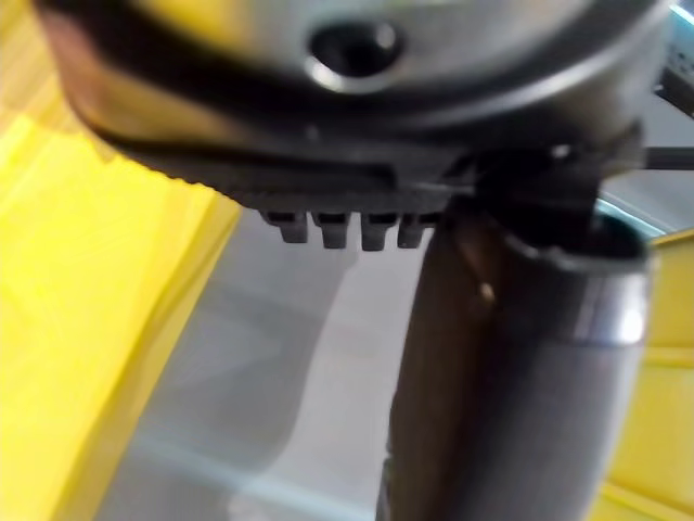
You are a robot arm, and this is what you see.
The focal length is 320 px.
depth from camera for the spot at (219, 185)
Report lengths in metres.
0.061
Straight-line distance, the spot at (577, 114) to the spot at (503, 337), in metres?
0.034
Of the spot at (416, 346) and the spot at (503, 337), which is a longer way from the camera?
spot at (416, 346)
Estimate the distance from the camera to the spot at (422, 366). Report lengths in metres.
0.066
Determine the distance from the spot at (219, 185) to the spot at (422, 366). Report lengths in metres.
0.053
